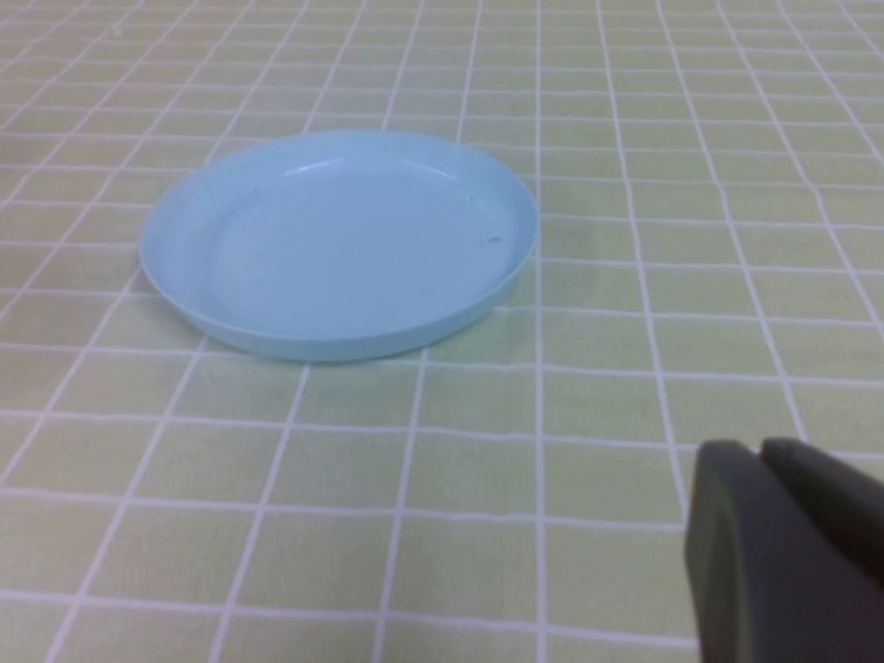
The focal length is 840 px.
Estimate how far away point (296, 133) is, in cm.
54.0
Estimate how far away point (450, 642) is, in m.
0.259
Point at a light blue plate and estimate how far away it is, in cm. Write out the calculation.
Position in the image: (209, 297)
Edge pixels: (141, 246), (532, 246)
Size in pixels = 532 - 141 = 391 px
Real size ≈ 18.8 cm
Distance = focal length * real size / size in pixels = 840 * 18.8 / 391 = 40.4 cm
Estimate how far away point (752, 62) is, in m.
0.615
